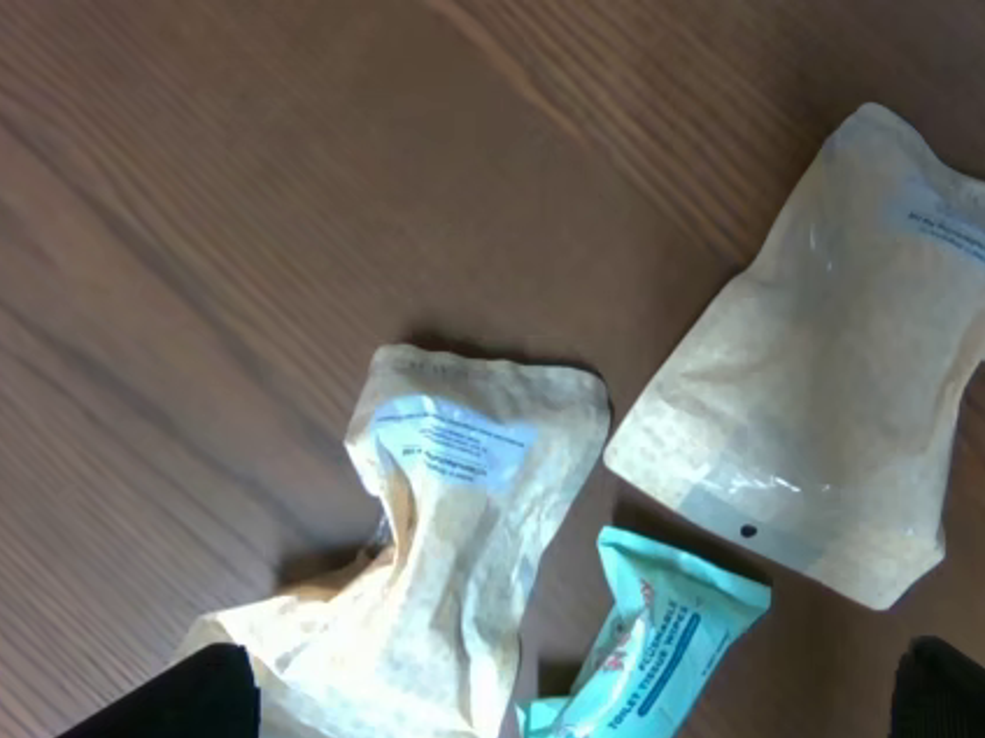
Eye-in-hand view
Query: If you cut the photo vertically between the white packet at 913,280 and the teal packet at 599,734, would the teal packet at 599,734 be on the left-hand piece?
Result: yes
Query: Suppose the robot picks up the white packet at 913,280, then the teal packet at 599,734. Which way does its hand move between the picks, left or right?
Result: left
Query: Which has less clearance from the photo's top edge, the teal packet at 599,734 or the white packet at 913,280?
Result: the white packet
